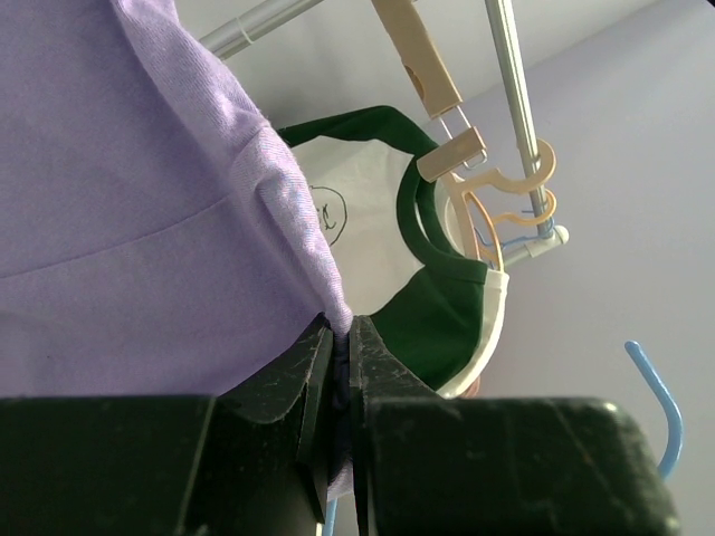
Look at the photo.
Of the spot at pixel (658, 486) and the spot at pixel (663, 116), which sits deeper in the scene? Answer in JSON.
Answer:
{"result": "spot at pixel (663, 116)"}
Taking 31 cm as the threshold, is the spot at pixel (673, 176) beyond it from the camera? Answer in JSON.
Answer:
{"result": true}
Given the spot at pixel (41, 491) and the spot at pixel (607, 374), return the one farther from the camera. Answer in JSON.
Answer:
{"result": "spot at pixel (607, 374)"}
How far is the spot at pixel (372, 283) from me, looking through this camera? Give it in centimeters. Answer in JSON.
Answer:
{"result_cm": 54}
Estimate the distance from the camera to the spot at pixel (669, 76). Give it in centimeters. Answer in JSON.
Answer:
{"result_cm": 72}
